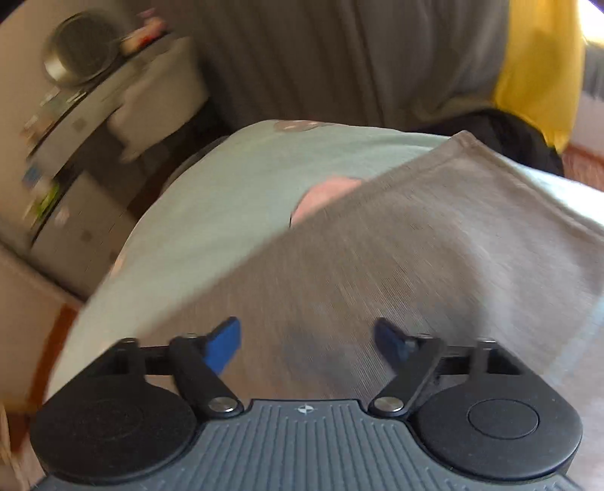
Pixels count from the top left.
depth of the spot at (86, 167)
0.898 m.
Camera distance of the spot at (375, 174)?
I'd say 0.274 m.
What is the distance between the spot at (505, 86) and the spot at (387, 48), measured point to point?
Estimated: 0.385 m.
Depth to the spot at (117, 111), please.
Estimated at 0.759 m.
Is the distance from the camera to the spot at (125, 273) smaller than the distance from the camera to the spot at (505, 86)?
Yep
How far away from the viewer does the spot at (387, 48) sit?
I'd say 0.649 m.
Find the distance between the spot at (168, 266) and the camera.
I'd estimate 0.302 m.
